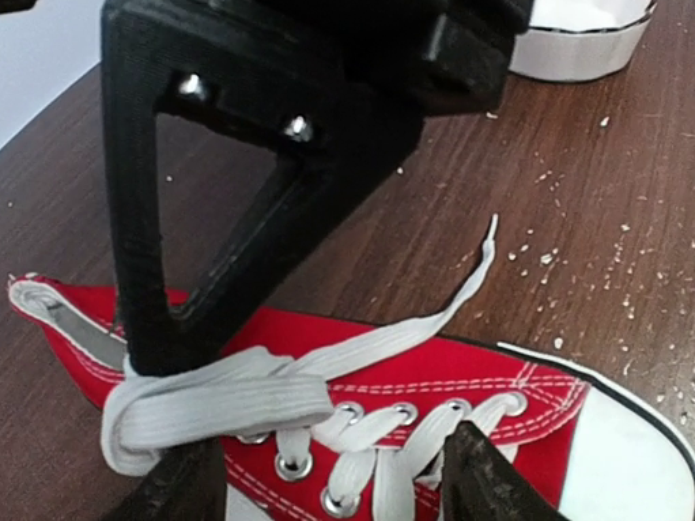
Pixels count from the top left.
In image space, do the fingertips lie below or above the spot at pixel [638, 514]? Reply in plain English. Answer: In the image, the fingertips are above the spot at pixel [638, 514].
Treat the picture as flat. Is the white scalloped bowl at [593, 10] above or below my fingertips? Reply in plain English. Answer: The white scalloped bowl at [593, 10] appears above the fingertips in the picture.
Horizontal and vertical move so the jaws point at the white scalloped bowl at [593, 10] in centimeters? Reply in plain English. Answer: Shift it 19.6cm right and 10.6cm up.
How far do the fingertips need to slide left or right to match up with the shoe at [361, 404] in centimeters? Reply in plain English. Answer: I'd say 0.8cm right.
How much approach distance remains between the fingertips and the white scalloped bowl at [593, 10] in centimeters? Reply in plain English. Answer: Around 26.1cm forward.
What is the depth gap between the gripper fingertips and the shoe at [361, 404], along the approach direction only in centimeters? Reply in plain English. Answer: Around 2.9cm forward.
